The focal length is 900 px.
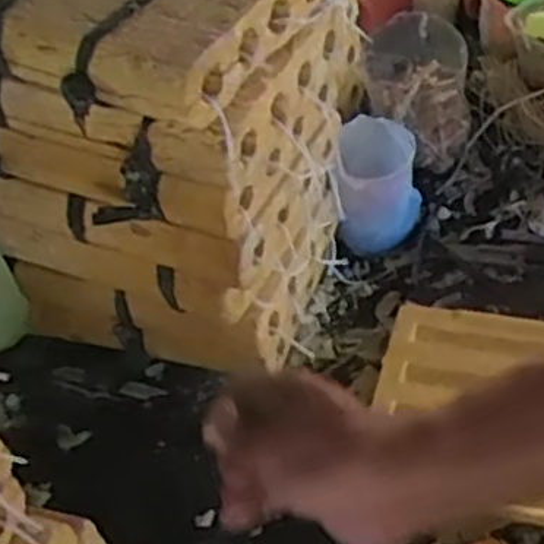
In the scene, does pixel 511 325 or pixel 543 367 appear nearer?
pixel 543 367

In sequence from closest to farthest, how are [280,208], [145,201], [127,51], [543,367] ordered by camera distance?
[543,367]
[127,51]
[145,201]
[280,208]

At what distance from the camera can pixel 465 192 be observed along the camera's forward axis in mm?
833

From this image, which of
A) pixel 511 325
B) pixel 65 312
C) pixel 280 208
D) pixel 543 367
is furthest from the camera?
pixel 65 312

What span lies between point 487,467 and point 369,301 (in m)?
0.37

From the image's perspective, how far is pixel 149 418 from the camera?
73.6 centimetres

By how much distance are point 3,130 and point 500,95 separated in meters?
0.50

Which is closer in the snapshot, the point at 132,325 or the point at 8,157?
the point at 8,157

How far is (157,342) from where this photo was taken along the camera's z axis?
28.83 inches

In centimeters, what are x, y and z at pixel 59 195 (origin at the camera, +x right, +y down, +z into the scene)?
(-14.6, -5.3, 64.1)

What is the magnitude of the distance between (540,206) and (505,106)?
12.6 centimetres

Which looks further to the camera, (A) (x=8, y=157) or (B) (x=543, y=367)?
(A) (x=8, y=157)

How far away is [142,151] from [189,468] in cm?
26.6

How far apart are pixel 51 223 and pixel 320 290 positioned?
0.775 feet

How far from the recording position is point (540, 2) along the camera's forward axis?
870 millimetres

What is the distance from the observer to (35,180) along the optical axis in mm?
644

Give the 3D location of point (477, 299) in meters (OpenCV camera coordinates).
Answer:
(0.170, 0.022, 0.730)

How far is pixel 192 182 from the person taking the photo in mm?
558

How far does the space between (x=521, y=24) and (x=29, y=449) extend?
23.05 inches

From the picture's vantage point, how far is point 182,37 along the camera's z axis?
50.6 cm

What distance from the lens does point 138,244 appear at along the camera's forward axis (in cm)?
63.4

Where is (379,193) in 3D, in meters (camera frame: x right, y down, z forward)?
(0.091, -0.066, 0.752)

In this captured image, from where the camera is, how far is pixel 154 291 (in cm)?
66.7
